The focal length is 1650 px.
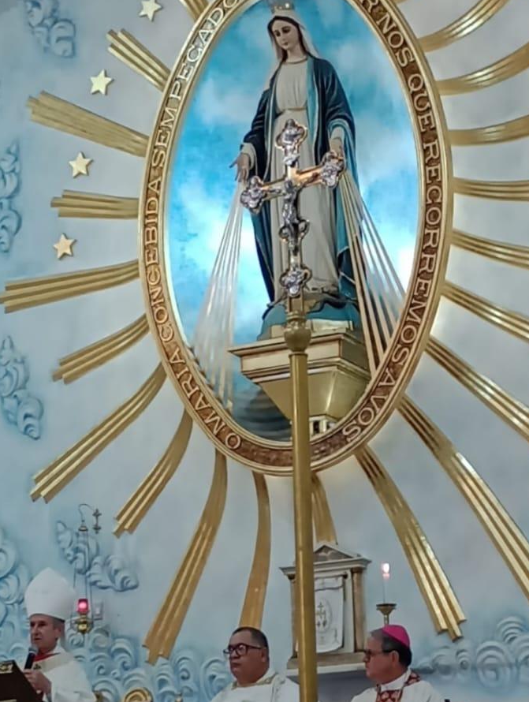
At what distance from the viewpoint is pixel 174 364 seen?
9027 mm

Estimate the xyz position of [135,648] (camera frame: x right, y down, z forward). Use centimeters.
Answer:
(-69, 160, 885)

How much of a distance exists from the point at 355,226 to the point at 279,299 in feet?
1.85

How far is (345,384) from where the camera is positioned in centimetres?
845

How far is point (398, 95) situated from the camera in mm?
8707

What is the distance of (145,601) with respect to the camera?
889 cm

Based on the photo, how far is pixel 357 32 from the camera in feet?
29.3

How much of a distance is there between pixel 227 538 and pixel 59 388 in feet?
4.80

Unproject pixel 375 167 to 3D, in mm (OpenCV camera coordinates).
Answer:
(586, -966, 8735)

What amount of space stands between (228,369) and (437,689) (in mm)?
2084

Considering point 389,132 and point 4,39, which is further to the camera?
point 4,39

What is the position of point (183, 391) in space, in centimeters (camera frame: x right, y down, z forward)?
(-44, 22, 894)

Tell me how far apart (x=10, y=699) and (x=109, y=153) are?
14.4 feet

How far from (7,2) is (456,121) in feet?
10.8

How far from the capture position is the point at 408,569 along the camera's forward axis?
8152 mm

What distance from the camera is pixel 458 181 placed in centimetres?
846

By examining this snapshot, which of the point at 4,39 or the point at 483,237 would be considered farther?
the point at 4,39

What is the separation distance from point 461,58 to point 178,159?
175 cm

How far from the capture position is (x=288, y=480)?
8.68 m

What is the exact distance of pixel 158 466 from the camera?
9048mm

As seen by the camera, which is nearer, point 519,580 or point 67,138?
point 519,580
